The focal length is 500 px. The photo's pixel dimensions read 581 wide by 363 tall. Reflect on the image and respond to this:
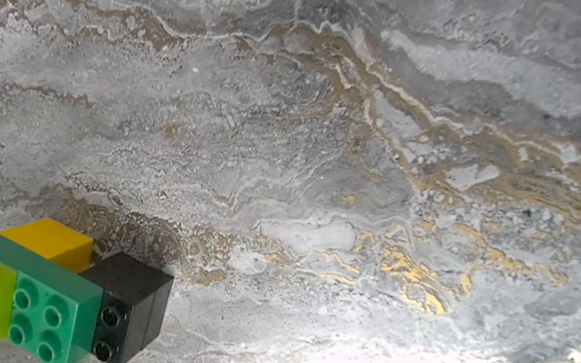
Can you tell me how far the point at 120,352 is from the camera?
203 millimetres

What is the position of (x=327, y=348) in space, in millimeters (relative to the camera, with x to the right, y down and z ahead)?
(14, 68, 222)

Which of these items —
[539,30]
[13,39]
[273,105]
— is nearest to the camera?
[539,30]

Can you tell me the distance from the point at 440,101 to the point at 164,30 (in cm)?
11.6

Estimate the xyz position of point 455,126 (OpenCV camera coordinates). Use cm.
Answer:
(5.6, -1.8, 20.3)

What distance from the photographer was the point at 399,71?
0.20 metres

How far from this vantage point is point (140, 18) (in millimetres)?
223

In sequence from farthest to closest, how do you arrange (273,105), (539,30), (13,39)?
(13,39)
(273,105)
(539,30)

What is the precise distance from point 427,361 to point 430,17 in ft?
0.40

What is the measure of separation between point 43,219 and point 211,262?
94 mm

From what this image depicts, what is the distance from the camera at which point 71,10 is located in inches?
9.05

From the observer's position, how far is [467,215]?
205 millimetres

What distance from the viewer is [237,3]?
214 mm

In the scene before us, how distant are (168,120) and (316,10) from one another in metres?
0.08

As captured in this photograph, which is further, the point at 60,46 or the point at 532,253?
the point at 60,46

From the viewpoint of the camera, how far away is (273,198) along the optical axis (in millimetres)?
220

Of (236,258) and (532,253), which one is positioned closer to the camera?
(532,253)

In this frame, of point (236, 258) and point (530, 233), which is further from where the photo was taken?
point (236, 258)

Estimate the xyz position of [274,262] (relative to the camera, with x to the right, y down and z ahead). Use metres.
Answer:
(-0.009, 0.033, 0.222)

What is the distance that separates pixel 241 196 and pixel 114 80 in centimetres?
8.0

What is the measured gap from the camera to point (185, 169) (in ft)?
0.74

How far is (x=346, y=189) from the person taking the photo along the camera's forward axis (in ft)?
0.70

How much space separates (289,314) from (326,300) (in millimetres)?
18
